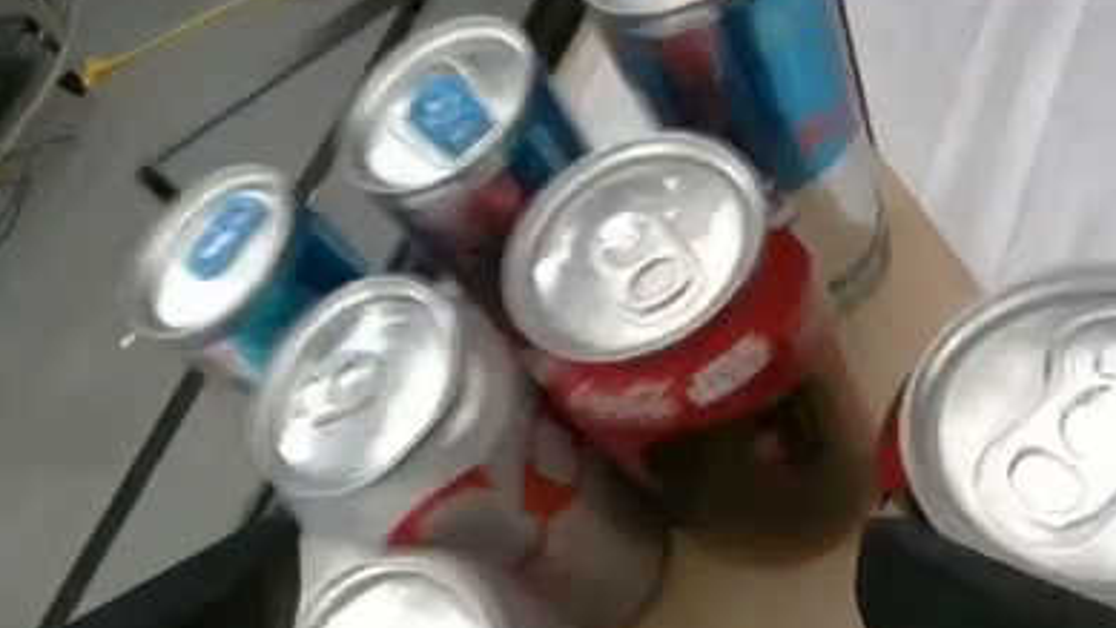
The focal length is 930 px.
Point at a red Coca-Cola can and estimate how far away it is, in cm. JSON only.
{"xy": [667, 302], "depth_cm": 17.2}
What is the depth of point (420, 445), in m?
0.184
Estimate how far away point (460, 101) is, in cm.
21.0
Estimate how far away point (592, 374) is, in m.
0.179
